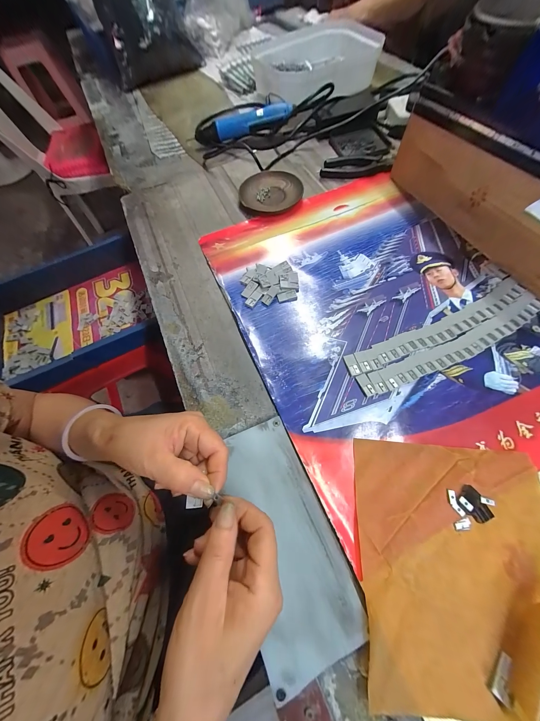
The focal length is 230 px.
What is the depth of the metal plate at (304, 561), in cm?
22.2
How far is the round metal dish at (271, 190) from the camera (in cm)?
42.5
